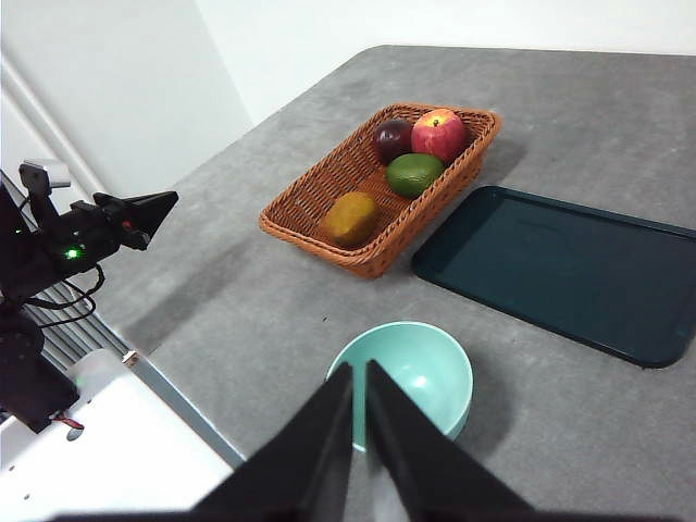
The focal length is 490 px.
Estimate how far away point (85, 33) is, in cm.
123.8
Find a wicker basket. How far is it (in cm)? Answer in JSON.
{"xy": [312, 200], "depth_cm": 64.6}
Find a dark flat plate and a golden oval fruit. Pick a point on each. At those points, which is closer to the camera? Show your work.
Dark flat plate: pixel (566, 266), depth: about 48.7 cm
Golden oval fruit: pixel (350, 218), depth: about 56.2 cm
Compare the depths: 48.7 < 56.2
Closer to the camera: dark flat plate
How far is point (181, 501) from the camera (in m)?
0.428
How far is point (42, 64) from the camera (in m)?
1.205
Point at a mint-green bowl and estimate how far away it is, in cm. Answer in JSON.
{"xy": [451, 352], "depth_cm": 39.6}
